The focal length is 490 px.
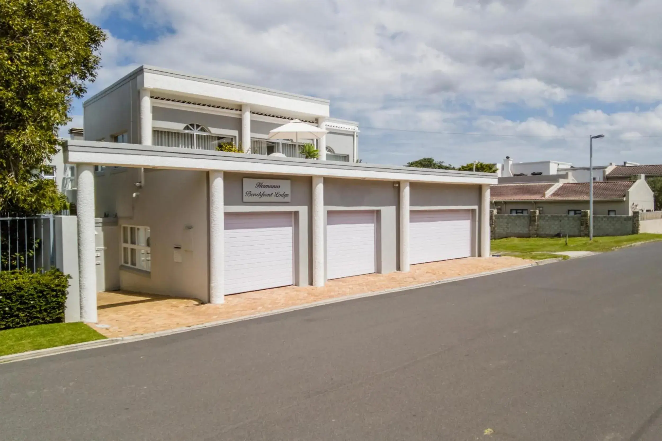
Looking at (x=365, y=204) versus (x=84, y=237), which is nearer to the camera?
(x=84, y=237)

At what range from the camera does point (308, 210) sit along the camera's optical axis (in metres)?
14.9

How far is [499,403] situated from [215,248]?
8345mm

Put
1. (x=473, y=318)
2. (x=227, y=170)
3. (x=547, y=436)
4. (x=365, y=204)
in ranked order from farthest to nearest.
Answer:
1. (x=365, y=204)
2. (x=227, y=170)
3. (x=473, y=318)
4. (x=547, y=436)

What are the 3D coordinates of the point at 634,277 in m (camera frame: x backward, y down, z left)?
(-15.84, 1.85, -9.82)

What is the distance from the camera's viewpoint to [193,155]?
38.8 ft

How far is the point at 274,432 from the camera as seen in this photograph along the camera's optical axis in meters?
5.11

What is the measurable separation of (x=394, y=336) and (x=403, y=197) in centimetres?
944

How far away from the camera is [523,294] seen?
1312cm

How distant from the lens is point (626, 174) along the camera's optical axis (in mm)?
70188

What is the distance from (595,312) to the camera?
10.7m

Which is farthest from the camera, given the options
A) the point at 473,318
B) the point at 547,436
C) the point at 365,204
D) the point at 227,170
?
the point at 365,204

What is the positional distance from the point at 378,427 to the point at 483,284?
1067cm

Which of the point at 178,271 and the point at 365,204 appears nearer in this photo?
the point at 178,271

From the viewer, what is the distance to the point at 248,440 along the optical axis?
16.1 feet

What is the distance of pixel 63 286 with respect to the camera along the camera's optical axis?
386 inches

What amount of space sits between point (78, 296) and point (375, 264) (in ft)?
32.6

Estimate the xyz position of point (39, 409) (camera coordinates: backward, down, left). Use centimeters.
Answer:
(-585, 226, 348)

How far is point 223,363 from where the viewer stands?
7.54 meters

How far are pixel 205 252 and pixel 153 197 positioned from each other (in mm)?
3424

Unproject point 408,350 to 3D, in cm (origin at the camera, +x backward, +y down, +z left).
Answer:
(-795, 212, -126)

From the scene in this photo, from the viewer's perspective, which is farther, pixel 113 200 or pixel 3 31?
pixel 113 200

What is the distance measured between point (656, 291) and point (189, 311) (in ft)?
40.3
